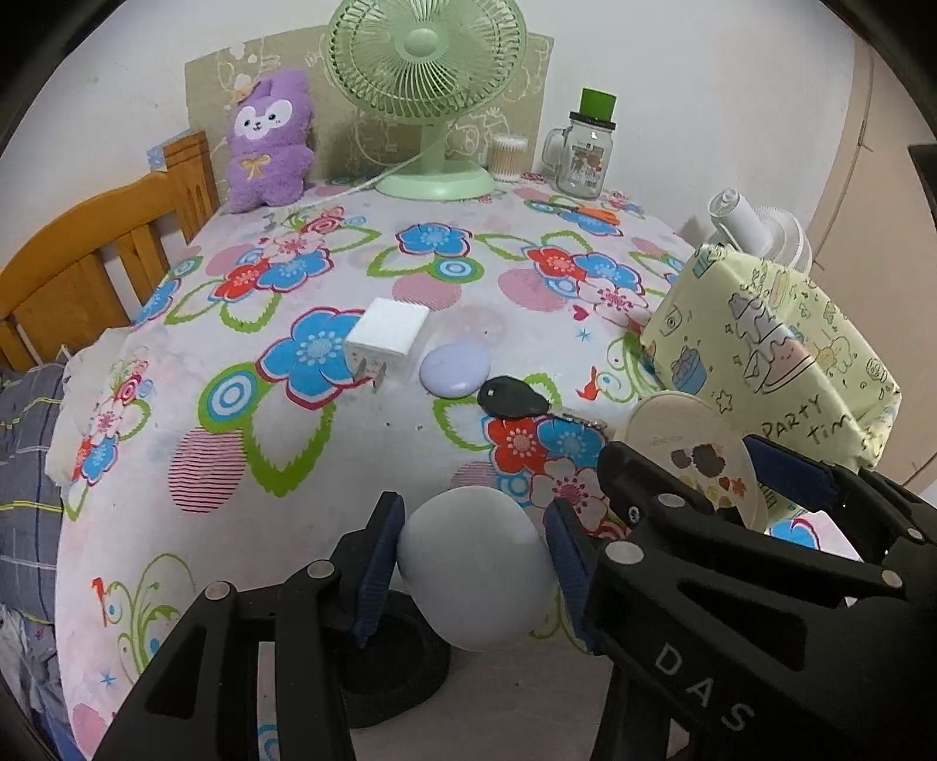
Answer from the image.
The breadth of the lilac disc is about 4 centimeters.
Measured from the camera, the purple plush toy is 33 centimeters away.
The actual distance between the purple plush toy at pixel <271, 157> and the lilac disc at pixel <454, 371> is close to 42 centimeters.
